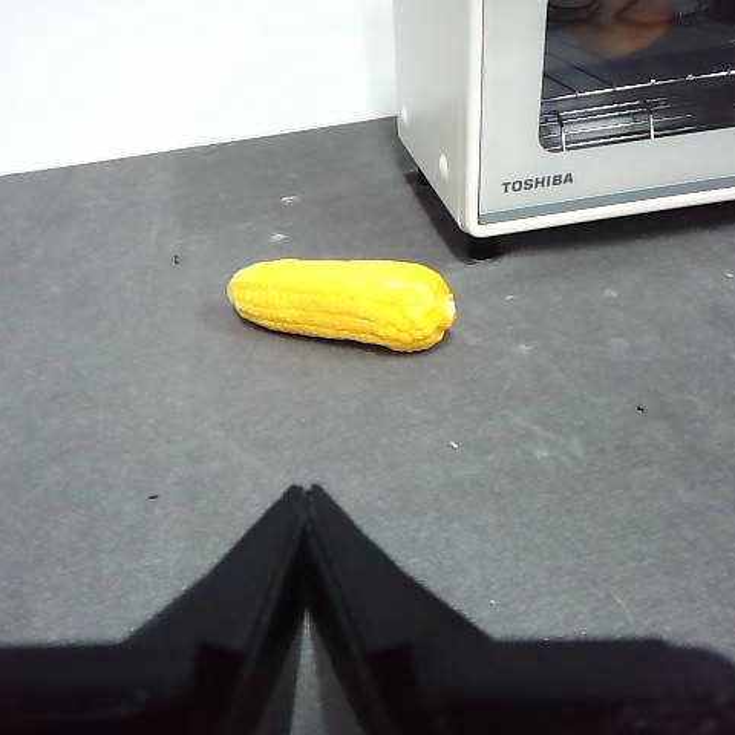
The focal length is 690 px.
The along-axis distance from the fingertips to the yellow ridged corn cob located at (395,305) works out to 22.6 cm.
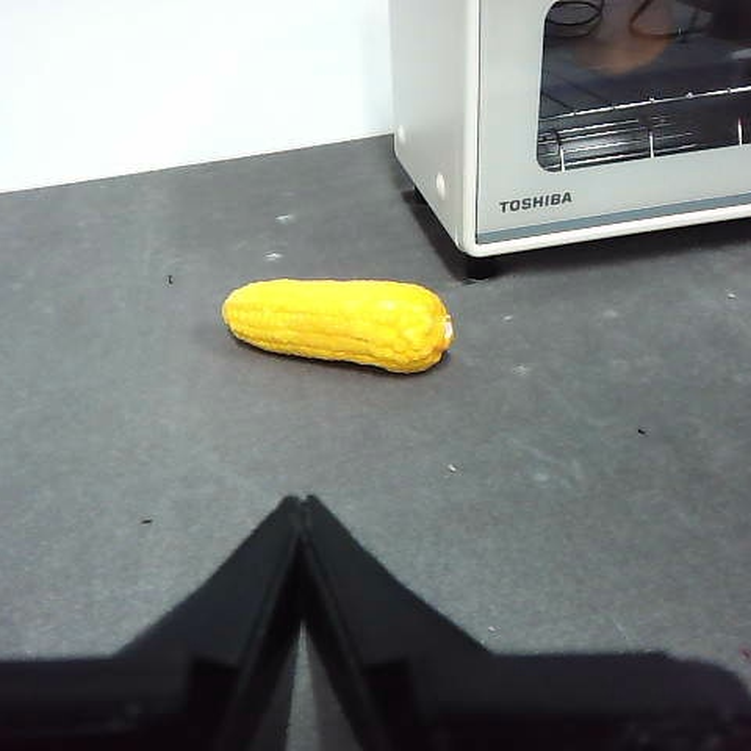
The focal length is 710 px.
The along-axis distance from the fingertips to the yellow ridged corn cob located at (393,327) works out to 22.7 cm.
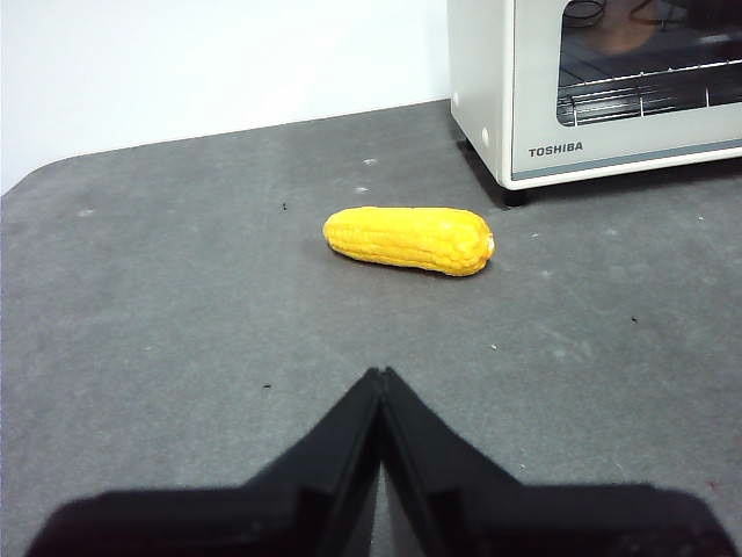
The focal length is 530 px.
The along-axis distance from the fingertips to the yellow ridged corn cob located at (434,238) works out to 23.2 cm.
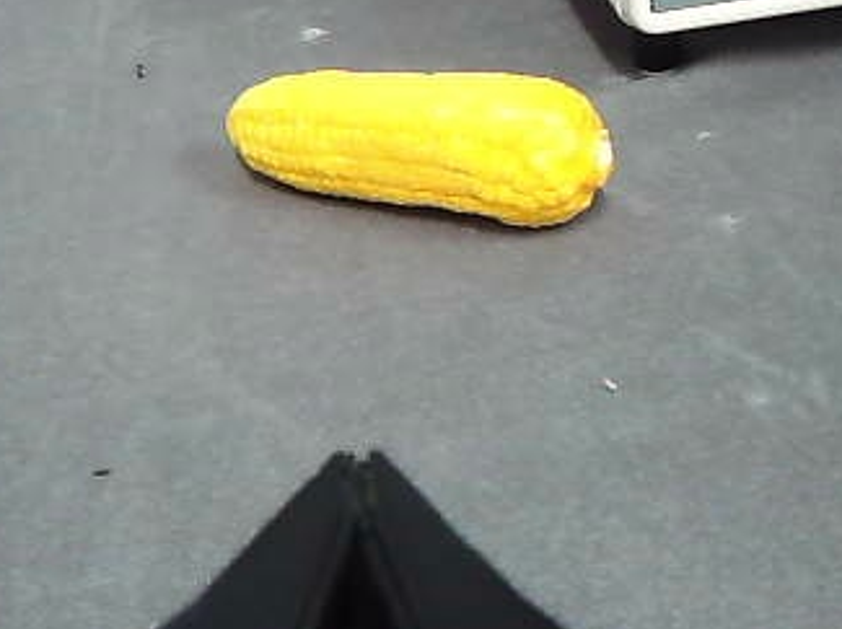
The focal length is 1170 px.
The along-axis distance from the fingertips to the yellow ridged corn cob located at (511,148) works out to 22.6 cm.
